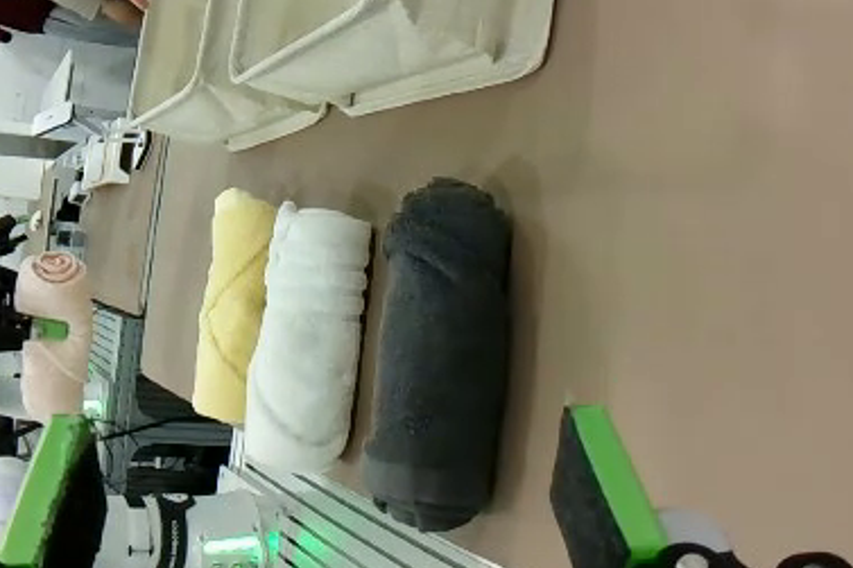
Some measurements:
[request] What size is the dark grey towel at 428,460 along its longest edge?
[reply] 8.5 in
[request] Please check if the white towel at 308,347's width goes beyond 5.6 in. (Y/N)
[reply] N
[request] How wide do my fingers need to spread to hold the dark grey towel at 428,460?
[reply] 3.1 in
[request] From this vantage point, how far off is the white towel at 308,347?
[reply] 24.6 in
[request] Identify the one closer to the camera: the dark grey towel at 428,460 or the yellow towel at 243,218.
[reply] The dark grey towel
